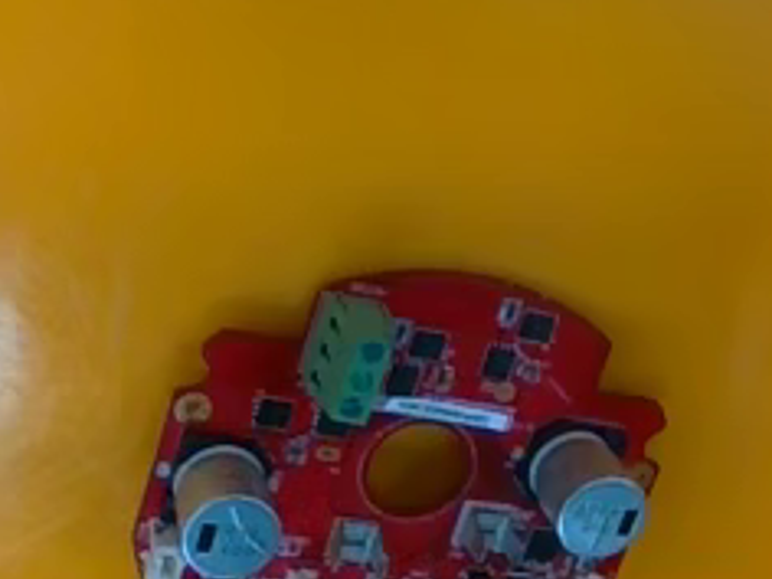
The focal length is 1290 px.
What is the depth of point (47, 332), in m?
0.211
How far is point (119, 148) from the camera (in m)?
0.198
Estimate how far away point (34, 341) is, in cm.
21.2
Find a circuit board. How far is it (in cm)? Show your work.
Pixel: (400, 495)
Endpoints: (166, 427), (621, 562)
Apparent size = √((621 - 166)² + (562 - 427)²) = 475 px
Physical size ≈ 8.6 cm
Distance = focal length · physical size / apparent size = 1290 · 8.6 / 475 = 23.4 cm
